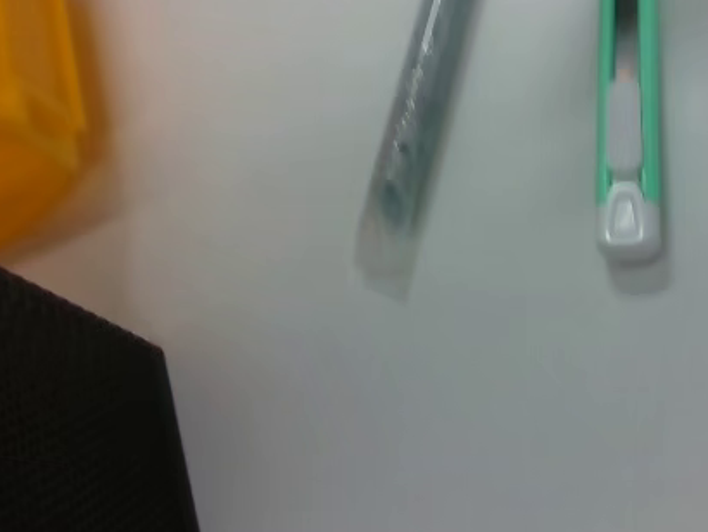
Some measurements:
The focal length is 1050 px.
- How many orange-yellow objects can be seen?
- One
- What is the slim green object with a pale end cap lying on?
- A plain whitish surface
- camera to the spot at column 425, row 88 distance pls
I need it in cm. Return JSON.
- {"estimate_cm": 33.6}
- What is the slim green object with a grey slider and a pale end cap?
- A utility knife (box cutter)
